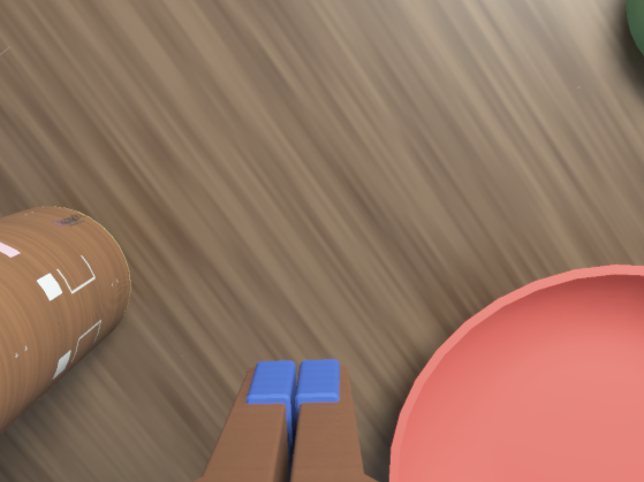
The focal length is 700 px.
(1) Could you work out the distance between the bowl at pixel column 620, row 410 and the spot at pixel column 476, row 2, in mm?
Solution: My estimate is 152 mm.
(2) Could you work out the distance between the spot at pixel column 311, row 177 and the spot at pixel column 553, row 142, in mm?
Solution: My estimate is 83 mm.
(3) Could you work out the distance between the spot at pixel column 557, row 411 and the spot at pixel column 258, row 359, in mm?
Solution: My estimate is 110 mm.
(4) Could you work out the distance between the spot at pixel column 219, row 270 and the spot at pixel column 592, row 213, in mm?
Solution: My estimate is 132 mm.
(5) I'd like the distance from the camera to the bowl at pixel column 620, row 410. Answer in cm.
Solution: 24.7 cm, roughly.
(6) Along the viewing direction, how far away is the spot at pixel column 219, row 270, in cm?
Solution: I'd estimate 24.9 cm.
